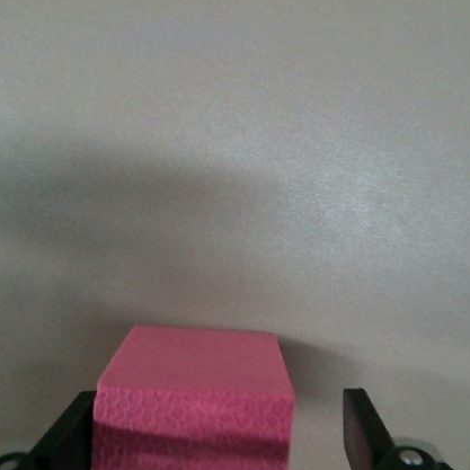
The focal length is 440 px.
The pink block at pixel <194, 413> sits 3.6 centimeters from the gripper's fingertips.
